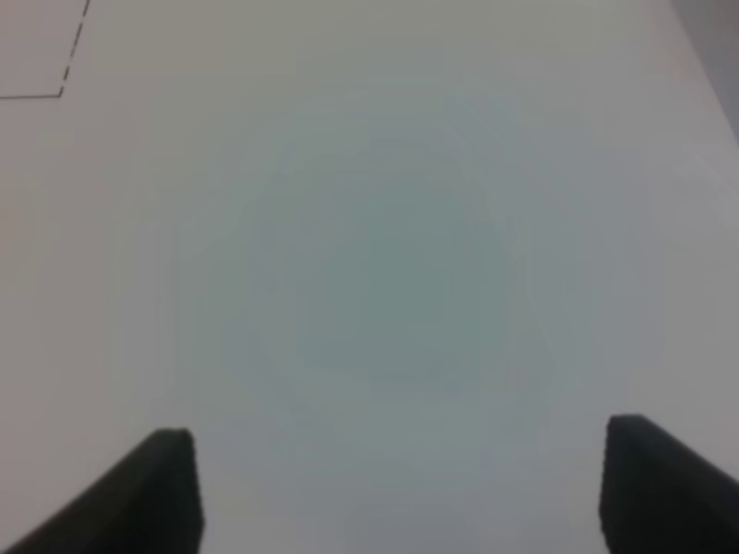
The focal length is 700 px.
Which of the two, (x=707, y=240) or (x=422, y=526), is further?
(x=707, y=240)

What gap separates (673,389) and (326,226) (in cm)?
22.3

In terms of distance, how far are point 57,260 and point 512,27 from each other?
39.3 cm

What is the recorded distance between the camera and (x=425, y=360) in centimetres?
39.3

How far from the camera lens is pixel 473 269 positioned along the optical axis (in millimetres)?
432

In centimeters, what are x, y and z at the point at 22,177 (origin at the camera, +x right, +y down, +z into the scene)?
(-22.2, -6.4, 45.2)

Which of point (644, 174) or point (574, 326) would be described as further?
point (644, 174)

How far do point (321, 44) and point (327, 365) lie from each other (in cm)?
28.3

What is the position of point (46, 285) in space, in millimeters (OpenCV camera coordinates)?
(-186, 4, 406)

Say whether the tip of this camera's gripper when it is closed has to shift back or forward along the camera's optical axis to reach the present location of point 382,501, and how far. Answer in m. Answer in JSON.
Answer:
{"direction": "forward", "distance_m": 0.225}

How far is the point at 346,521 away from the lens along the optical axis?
339 millimetres

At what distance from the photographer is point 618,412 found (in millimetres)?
382

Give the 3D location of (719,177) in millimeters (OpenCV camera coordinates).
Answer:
(242, -70, 494)

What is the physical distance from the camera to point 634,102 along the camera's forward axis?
53.4 centimetres

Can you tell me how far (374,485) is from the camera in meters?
0.350

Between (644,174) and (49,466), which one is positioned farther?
(644,174)

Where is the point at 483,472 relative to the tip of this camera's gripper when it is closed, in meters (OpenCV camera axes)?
(0.054, 0.069, 0.237)

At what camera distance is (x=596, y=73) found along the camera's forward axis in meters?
0.551

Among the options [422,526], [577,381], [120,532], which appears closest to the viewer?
[120,532]

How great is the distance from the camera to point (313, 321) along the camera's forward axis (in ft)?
1.322

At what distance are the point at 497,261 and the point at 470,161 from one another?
87 millimetres

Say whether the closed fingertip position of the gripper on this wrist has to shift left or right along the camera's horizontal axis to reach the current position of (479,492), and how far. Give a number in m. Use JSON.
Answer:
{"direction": "right", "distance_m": 0.051}

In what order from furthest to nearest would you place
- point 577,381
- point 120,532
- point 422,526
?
point 577,381 → point 422,526 → point 120,532

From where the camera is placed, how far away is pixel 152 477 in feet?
0.325

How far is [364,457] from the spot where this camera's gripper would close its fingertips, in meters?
0.246

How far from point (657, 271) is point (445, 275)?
13.3cm

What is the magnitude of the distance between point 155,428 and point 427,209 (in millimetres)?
214
